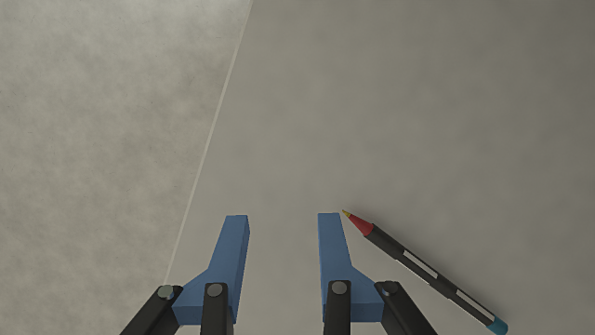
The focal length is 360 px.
The estimated depth of the pen seen at column 429, row 274 from the camera is 190 mm.
The real-world distance between point column 350, row 50 and the pen seen at column 429, row 274 is approximately 123 mm.
From where the picture was taken, point column 350, row 50 is about 168 mm away.
The distance from the camera to point column 415, row 76 is 169 mm.
Of point column 418, row 21 and point column 440, row 253, the camera is farther from point column 440, row 253.
